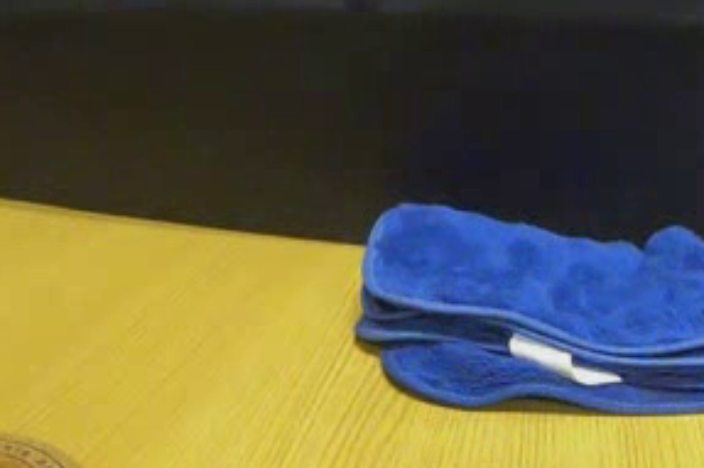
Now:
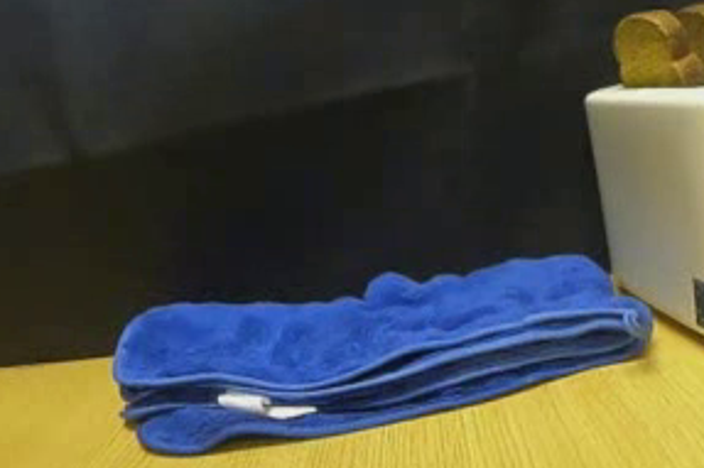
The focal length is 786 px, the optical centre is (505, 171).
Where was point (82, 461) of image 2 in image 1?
[309, 388]
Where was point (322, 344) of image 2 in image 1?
[627, 299]
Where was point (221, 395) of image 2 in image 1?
[511, 340]
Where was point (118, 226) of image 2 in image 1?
[383, 101]
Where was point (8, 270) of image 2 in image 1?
[228, 120]
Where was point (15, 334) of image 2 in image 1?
[222, 195]
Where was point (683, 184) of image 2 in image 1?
out of view
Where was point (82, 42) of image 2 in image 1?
out of view
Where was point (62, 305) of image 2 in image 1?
[281, 172]
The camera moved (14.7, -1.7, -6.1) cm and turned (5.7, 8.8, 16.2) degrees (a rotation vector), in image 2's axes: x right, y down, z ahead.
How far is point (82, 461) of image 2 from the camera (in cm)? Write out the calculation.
Match in image 1: (309, 388)
Lens distortion: too large to triangulate
Depth ≈ 39.1 cm
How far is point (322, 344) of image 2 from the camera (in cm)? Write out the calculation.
Match in image 1: (627, 299)
Lens distortion: too large to triangulate
Depth ≈ 49.3 cm
